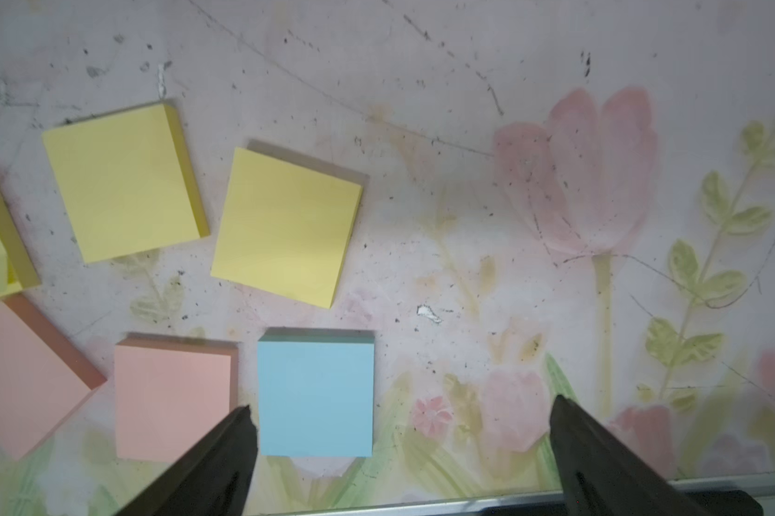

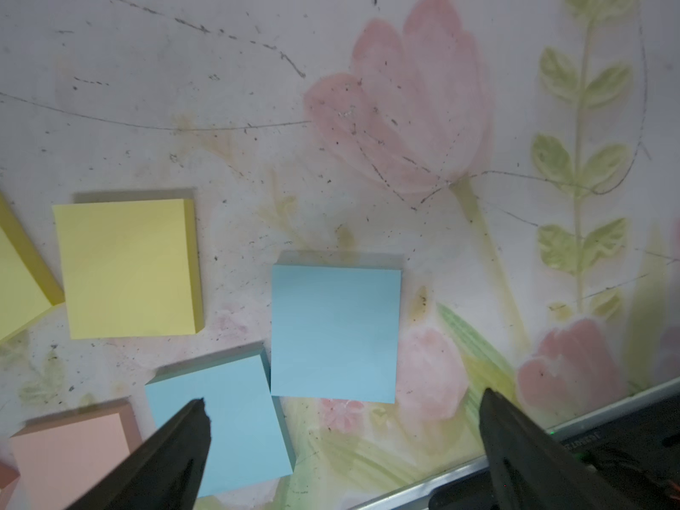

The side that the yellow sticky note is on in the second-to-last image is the left.
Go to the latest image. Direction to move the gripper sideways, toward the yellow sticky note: left.
